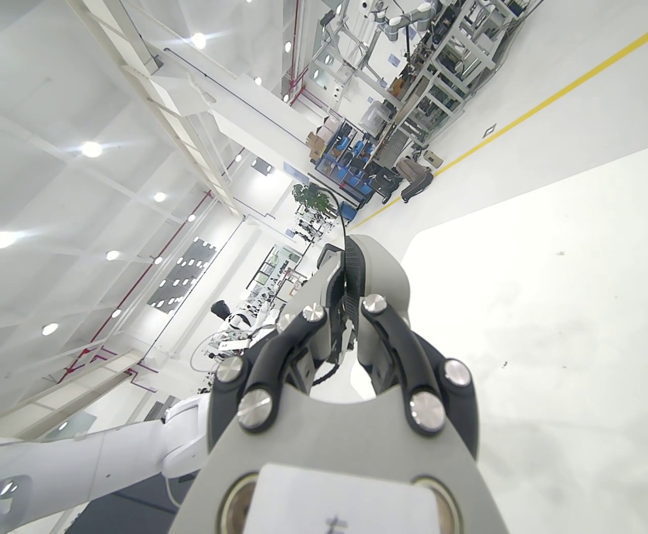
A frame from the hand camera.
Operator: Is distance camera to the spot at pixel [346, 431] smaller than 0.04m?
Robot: Nope.
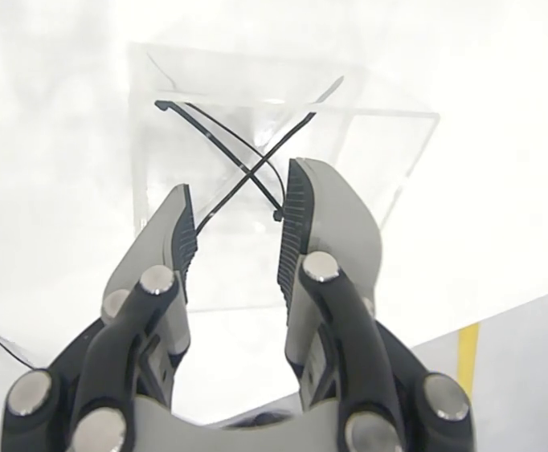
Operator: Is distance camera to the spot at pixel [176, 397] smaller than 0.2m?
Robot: Nope.
